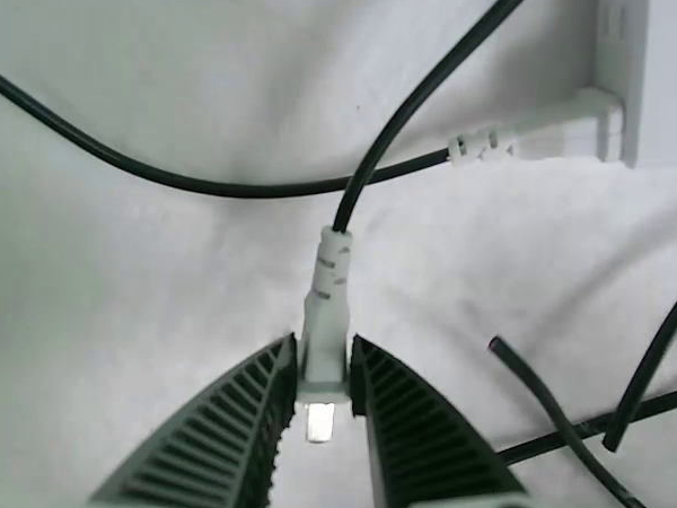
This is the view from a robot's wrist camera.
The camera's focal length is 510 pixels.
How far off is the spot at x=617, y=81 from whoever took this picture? ~10.5 centimetres
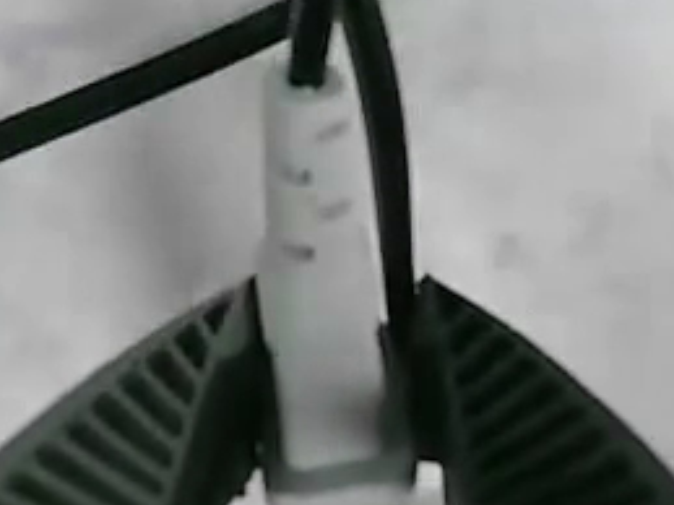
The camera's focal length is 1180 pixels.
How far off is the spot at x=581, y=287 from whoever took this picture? ~17.2 centimetres
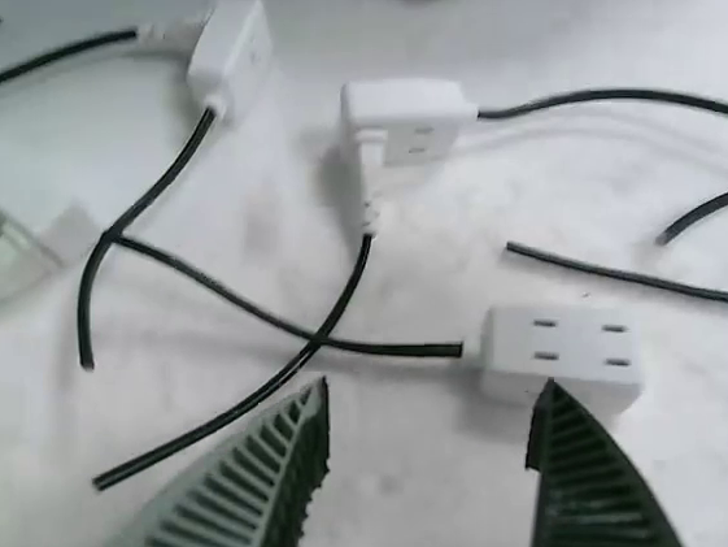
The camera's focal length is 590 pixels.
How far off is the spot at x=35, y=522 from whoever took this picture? ~16.4 centimetres
